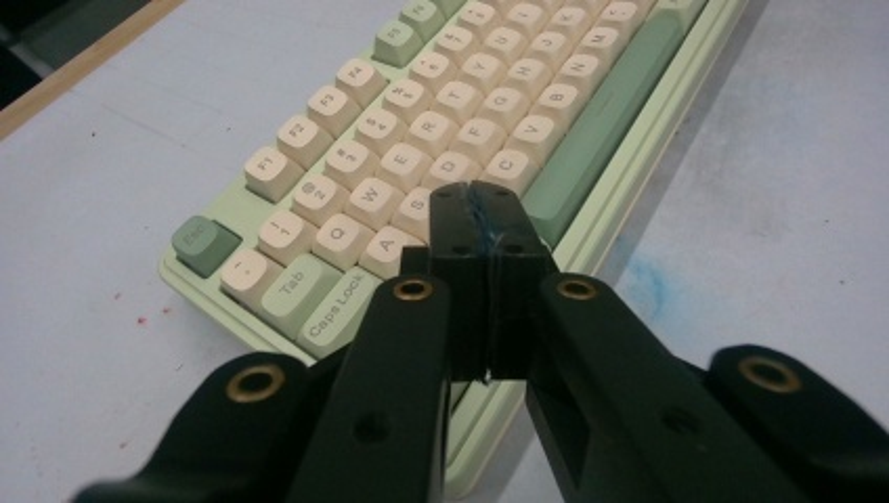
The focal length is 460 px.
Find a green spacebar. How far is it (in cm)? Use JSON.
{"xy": [554, 198], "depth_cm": 15.2}
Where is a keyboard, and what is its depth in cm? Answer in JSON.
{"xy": [521, 95], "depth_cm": 17.9}
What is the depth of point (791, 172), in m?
0.169
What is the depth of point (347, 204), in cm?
16.8
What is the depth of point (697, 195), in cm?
17.2
